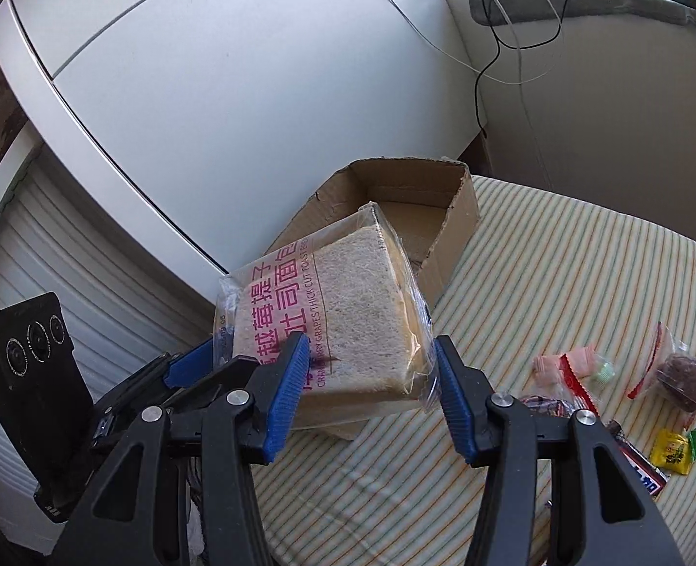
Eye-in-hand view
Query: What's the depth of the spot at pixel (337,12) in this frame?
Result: 285 mm
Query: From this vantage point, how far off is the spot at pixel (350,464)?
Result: 204 mm
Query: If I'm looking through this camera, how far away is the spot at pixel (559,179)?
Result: 495 mm
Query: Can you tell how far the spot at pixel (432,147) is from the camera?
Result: 497 mm
